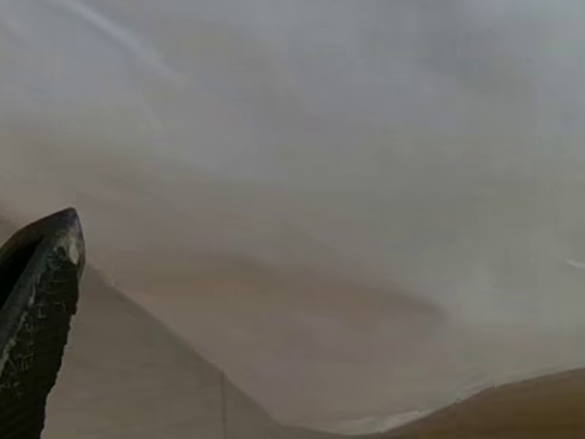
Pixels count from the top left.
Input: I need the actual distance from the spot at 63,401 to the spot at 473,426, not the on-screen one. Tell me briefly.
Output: They're about 37.8 centimeters apart.
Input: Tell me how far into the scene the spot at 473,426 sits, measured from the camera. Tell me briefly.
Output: Somewhere near 73.1 centimeters.
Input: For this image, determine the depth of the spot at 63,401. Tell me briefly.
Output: About 64.7 centimeters.
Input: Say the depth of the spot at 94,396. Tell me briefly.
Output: It's about 66.3 centimeters away.
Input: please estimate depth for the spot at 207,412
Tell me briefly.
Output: Its depth is about 68.6 centimeters.
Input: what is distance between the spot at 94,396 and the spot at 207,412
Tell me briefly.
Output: Somewhere around 9.9 centimeters.
